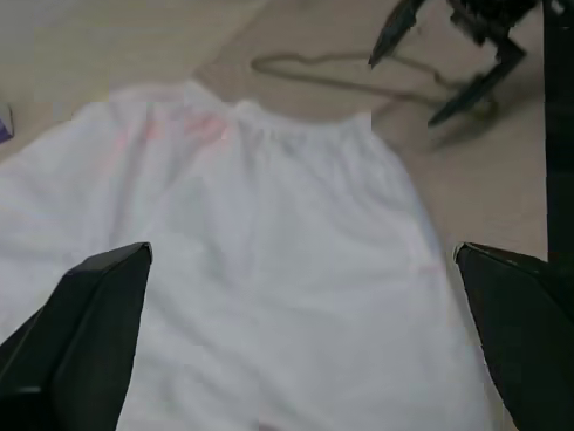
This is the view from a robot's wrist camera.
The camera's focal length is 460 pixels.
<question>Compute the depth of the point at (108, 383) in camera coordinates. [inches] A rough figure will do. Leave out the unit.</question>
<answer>3</answer>
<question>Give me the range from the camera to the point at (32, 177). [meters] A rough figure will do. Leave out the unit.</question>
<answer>0.45</answer>
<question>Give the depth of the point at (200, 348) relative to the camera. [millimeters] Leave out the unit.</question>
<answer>266</answer>
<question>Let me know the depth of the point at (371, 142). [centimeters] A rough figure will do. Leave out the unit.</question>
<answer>40</answer>
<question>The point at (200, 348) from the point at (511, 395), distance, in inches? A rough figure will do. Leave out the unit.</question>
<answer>8</answer>
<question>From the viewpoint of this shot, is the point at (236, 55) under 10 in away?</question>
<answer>no</answer>
